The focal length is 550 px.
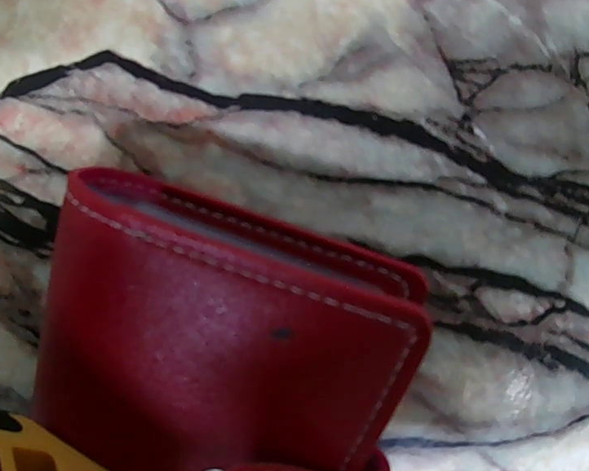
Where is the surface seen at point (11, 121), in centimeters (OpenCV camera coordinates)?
(-6.6, -2.7, 11.5)

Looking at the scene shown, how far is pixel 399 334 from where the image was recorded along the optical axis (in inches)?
3.54

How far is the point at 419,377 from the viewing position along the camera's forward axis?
11.5 centimetres

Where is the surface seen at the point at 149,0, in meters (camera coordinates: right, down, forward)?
(-0.029, -0.050, 0.105)

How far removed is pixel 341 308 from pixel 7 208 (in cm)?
8.5

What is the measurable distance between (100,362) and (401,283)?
60 millimetres

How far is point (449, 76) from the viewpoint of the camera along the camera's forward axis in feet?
0.332

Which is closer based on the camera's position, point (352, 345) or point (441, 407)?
point (352, 345)

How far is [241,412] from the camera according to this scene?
0.317 feet

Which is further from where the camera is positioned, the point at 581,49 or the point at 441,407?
the point at 441,407

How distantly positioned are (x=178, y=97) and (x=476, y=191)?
6.4 cm

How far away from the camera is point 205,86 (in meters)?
0.108

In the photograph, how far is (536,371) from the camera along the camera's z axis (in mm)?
111

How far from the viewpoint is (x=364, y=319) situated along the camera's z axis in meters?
0.090

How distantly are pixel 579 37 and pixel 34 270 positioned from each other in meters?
0.135

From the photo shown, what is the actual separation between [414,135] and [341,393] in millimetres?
51

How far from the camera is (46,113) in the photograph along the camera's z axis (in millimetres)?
114

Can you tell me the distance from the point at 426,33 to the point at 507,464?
9.9 centimetres

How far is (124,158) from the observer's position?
11.4cm

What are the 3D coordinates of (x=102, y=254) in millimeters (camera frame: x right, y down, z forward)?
(-34, 3, 94)
